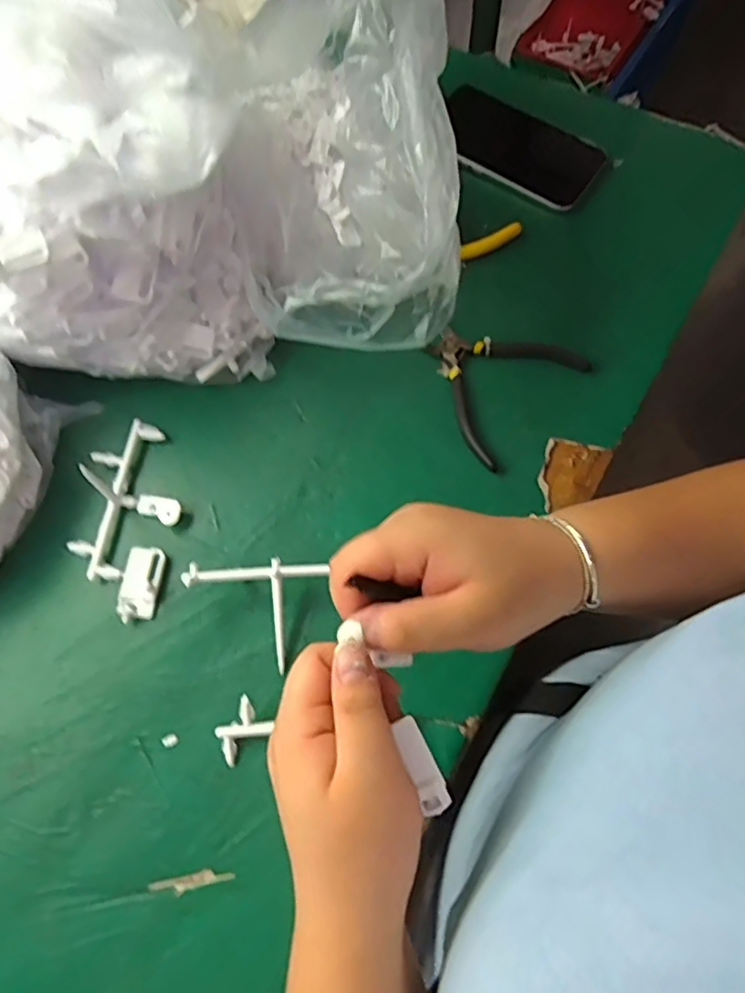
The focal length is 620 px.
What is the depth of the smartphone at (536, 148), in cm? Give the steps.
Opposite edges: (446, 99), (599, 175)
Actual size across the view ≈ 14.1 cm
Apparent size = √((599 − 446)² + (175 − 99)²) = 171 px
Depth = focal length × actual size ÷ apparent size = 620 × 14.1 ÷ 171 = 51.1 cm
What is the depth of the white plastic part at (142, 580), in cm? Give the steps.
Opposite edges: (149, 547), (132, 622)
Actual size across the view ≈ 5.3 cm
Apparent size = √((149 − 132)² + (622 − 547)²) = 77 px
Depth = focal length × actual size ÷ apparent size = 620 × 5.3 ÷ 77 = 42.7 cm
